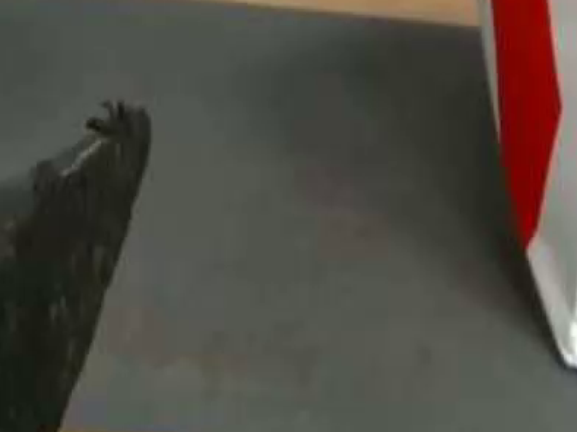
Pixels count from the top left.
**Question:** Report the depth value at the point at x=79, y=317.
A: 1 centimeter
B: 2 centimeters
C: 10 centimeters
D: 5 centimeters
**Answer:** C

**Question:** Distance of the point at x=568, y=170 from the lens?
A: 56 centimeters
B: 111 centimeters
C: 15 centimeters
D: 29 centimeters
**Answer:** D

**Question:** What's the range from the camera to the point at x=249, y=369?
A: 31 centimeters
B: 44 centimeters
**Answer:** A

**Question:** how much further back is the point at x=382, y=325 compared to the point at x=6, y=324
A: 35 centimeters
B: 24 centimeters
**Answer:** B

